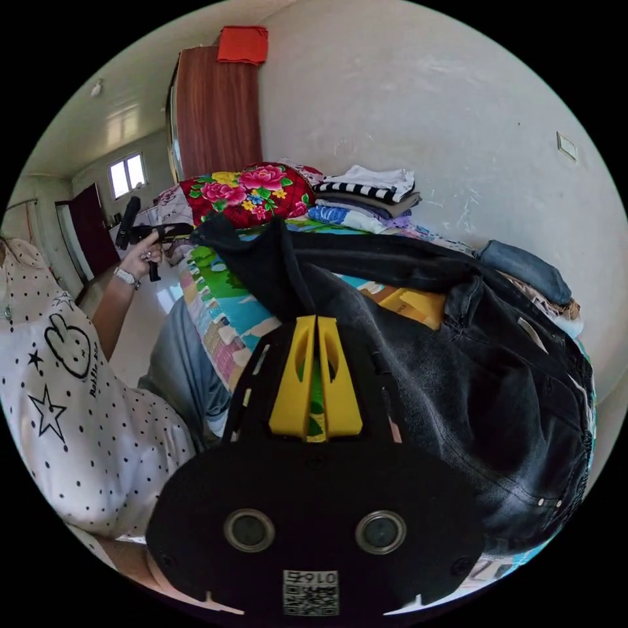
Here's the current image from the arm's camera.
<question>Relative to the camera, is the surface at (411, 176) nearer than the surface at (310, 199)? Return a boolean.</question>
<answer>true</answer>
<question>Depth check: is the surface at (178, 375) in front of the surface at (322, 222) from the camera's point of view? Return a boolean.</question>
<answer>true</answer>
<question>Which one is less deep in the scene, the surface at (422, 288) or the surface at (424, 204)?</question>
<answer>I'd say the surface at (422, 288).</answer>
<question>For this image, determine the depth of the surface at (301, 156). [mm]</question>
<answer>That's 1363mm.</answer>
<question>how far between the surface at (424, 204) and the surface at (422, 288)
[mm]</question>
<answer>Straight line: 981mm.</answer>
